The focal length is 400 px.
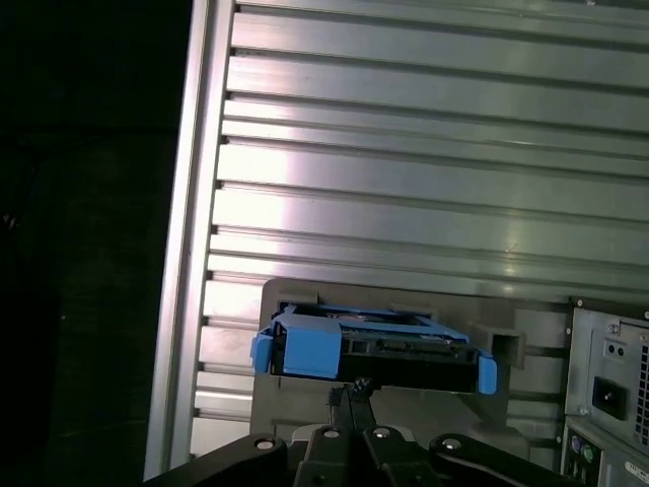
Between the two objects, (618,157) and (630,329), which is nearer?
(630,329)

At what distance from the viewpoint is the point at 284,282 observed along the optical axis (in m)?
0.342

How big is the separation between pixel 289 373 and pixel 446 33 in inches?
12.70

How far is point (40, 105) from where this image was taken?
115.9 cm

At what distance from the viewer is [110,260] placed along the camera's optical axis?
1152 mm

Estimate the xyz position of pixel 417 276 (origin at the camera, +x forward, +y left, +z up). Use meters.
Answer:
(0.349, -0.081, -0.025)

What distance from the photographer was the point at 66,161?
1.157 m

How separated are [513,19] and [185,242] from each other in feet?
1.151

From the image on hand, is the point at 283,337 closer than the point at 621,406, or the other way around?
the point at 283,337

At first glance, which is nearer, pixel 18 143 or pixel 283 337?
pixel 283 337

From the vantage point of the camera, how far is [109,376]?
1.146 metres

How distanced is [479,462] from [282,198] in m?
0.278

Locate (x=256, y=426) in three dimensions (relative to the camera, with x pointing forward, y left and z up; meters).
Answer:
(0.336, 0.058, -0.150)

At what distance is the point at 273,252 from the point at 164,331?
0.379 ft

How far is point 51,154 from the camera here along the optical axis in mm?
1144

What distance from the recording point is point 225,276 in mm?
349

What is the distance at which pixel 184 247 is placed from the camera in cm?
34.7

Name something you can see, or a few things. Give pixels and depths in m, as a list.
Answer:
- disk (375, 350): 0.194 m
